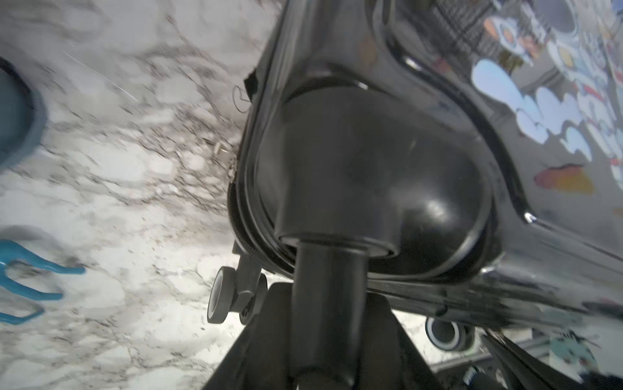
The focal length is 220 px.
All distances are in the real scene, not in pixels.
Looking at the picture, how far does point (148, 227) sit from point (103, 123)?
0.136m

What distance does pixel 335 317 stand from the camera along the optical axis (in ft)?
0.213

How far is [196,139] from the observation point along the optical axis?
31.7cm

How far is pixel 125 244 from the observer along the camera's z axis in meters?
0.288

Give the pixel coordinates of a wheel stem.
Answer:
[326,266]

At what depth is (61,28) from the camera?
0.886ft

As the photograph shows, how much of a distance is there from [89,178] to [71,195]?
0.090ft

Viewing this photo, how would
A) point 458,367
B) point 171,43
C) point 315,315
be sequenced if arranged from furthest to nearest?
1. point 171,43
2. point 458,367
3. point 315,315

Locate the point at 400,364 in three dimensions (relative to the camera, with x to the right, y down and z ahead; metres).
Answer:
(0.027, 0.048, 0.067)

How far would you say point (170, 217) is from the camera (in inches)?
12.04

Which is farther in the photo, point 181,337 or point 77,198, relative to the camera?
point 181,337

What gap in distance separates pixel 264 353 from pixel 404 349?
4.7cm

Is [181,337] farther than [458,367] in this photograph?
Yes

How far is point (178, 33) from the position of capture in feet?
1.020

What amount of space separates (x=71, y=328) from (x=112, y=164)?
0.640 feet

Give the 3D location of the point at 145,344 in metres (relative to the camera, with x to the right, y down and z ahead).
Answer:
(-0.228, 0.185, 0.294)

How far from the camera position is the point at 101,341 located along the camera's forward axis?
0.913 feet

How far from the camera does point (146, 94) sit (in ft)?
0.977
